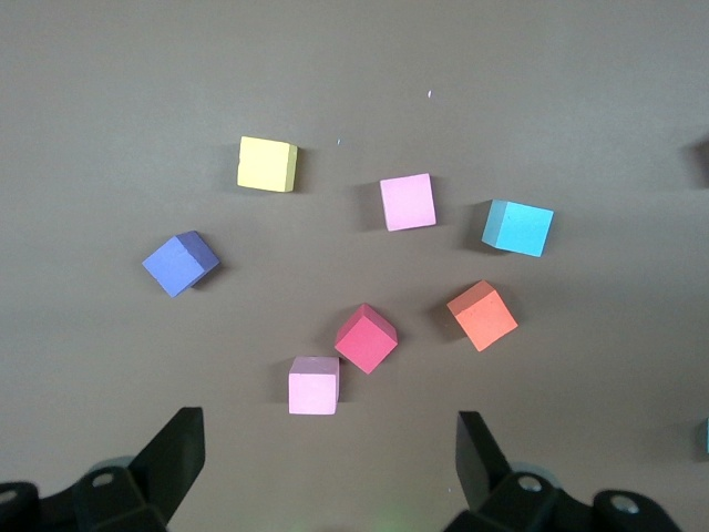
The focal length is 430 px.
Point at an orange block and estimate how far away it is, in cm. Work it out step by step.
Pixel: (479, 309)
Endpoints: (466, 290), (498, 338)
Apparent size = sqrt((498 - 466)^2 + (338 - 290)^2) = 58 px
Actual size: about 7.7 cm
Depth = focal length * actual size / apparent size = 430 * 7.7 / 58 = 57.1 cm
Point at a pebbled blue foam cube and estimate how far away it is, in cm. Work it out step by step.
Pixel: (183, 259)
Endpoints: (159, 281), (204, 243)
Apparent size = sqrt((204 - 159)^2 + (281 - 243)^2) = 59 px
Actual size: about 7.7 cm
Depth = focal length * actual size / apparent size = 430 * 7.7 / 59 = 56.1 cm
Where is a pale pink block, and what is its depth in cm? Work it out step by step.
Pixel: (314, 377)
Endpoints: (314, 357), (314, 413)
Apparent size = 413 - 357 = 56 px
Actual size: about 7.8 cm
Depth = focal length * actual size / apparent size = 430 * 7.8 / 56 = 59.9 cm
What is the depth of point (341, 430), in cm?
65.7
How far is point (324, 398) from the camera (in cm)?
58.4
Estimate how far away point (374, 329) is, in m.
0.562
